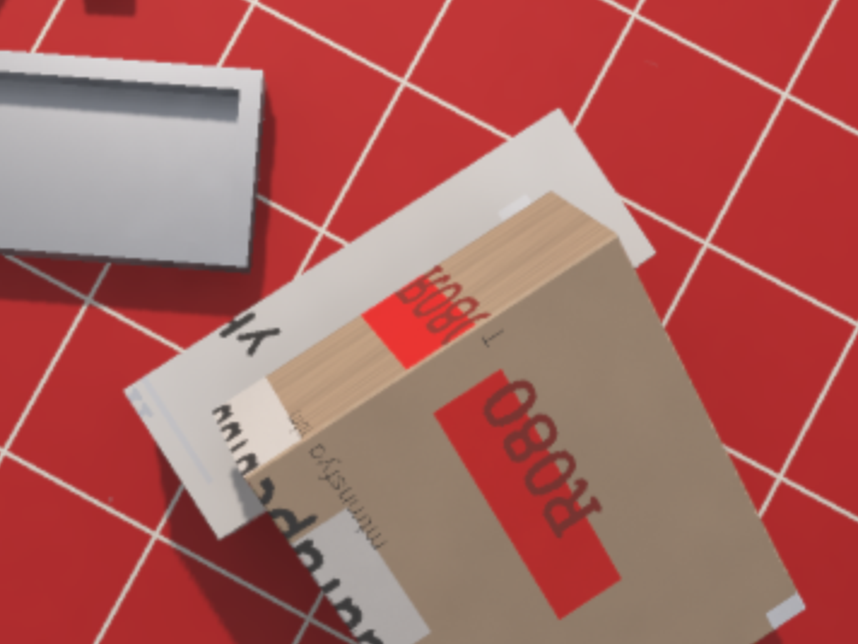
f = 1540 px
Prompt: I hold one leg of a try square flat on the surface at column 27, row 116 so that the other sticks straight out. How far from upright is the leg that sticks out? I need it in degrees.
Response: 0 deg

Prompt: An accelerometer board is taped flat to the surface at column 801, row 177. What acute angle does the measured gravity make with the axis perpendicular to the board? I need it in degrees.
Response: 0 deg

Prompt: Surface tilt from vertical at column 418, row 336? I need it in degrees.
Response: 29 deg

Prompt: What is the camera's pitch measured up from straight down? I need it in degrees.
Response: 6 deg

